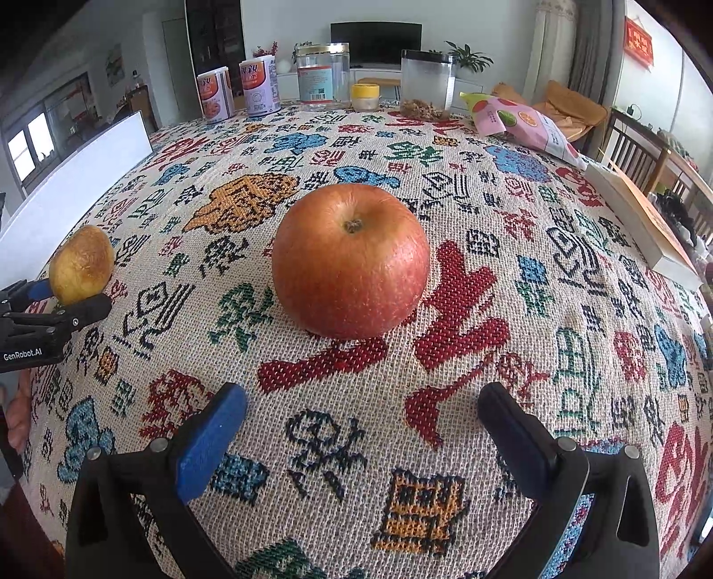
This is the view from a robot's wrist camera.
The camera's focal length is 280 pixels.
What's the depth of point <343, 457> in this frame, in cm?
It's about 9.6cm away.
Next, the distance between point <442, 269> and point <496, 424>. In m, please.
It's about 0.094m.
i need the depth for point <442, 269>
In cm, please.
Close to 15.3cm.
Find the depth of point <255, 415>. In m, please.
That's 0.105m.
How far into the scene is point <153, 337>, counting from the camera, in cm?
It's roughly 12.6cm from the lens.
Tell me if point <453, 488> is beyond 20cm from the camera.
no
